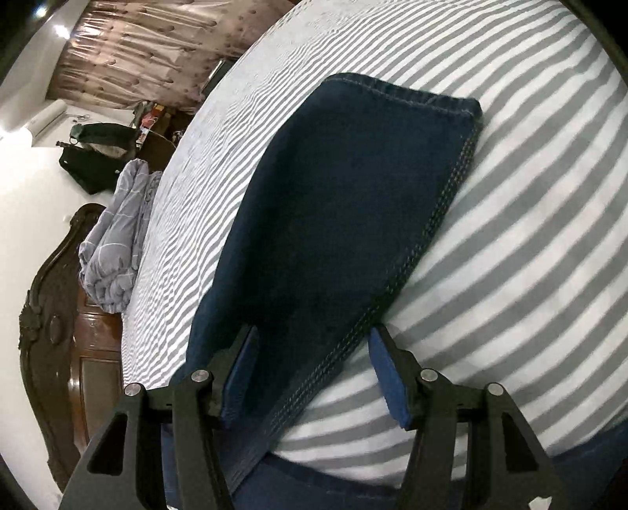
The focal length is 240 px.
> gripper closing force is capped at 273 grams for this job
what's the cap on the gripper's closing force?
273 grams
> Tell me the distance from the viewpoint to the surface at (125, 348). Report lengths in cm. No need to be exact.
roughly 88 cm
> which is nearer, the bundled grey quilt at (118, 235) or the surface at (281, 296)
the surface at (281, 296)
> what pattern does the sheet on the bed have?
it has grey and white stripes.
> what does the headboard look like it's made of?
it looks like dark carved wood.
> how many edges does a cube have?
twelve edges
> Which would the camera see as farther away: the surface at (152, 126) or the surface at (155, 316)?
the surface at (152, 126)
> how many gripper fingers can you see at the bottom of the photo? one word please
two
